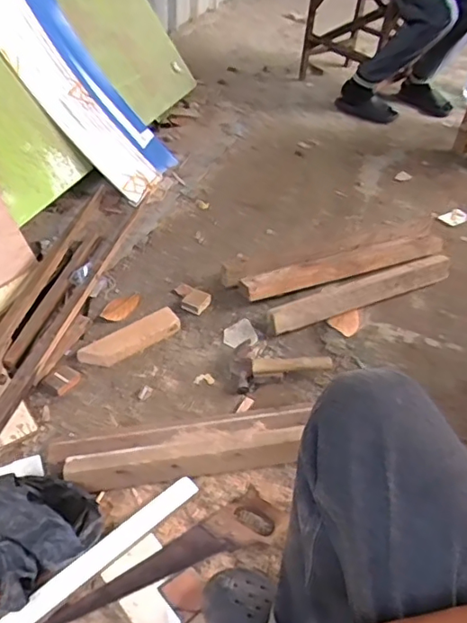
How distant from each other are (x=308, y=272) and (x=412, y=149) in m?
0.956

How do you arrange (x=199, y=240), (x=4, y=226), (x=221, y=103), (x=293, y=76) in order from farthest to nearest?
1. (x=293, y=76)
2. (x=221, y=103)
3. (x=199, y=240)
4. (x=4, y=226)

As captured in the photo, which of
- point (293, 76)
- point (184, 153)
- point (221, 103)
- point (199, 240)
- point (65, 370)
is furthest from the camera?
point (293, 76)

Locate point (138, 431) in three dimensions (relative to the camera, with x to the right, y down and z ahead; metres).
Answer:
(-0.181, 0.228, 1.036)

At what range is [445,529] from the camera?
1.541ft

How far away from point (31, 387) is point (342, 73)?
2094mm

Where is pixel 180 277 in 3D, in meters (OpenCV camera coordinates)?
(-0.136, -0.087, 1.408)

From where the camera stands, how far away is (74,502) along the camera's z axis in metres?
0.907

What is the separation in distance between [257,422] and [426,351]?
0.473m

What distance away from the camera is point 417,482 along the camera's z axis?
0.489 m

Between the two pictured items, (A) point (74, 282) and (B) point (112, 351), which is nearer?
(B) point (112, 351)

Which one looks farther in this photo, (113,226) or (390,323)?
(113,226)

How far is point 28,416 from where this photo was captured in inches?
41.43

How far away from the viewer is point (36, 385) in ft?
3.691

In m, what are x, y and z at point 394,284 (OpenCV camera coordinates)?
(0.413, -0.069, 1.425)

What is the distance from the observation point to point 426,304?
1426mm

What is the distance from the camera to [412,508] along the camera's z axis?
0.481m

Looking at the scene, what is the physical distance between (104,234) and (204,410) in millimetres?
656

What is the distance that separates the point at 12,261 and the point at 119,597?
2.597ft

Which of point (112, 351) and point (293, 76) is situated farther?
point (293, 76)

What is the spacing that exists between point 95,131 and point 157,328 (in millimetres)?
718

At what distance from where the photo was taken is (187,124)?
197.6cm

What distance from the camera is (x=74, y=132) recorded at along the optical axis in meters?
1.555
